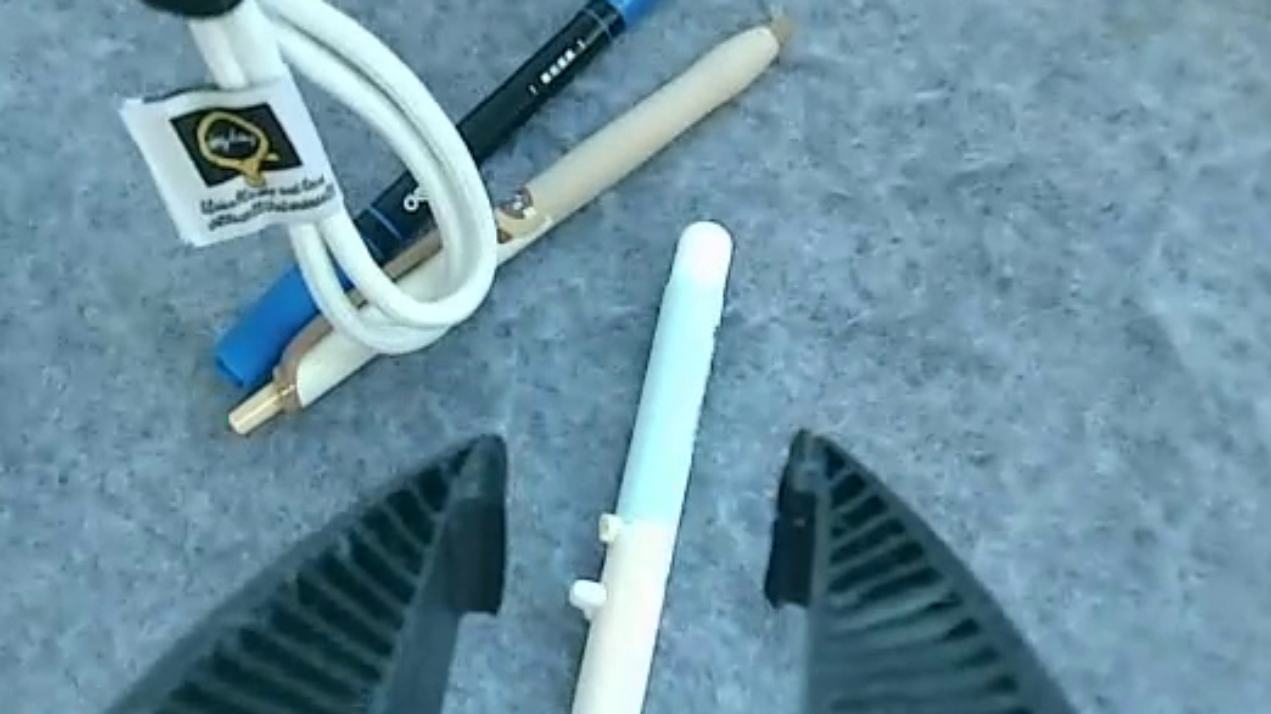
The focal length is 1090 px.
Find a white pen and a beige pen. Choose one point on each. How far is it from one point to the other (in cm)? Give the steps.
White pen: pixel (680, 357), depth ~ 21.0 cm
Beige pen: pixel (656, 113), depth ~ 23.1 cm
Difference across the image ~ 5.0 cm
Depth difference = 23.1 - 21.0 = 2.1 cm
Distance = sqrt(difference across the image**2 + depth difference**2) = sqrt(5.0**2 + 2.1**2) = 5.4 cm
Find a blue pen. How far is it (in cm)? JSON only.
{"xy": [556, 64], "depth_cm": 24.0}
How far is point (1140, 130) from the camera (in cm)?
22.4
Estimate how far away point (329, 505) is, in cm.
21.7
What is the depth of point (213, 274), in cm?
24.0
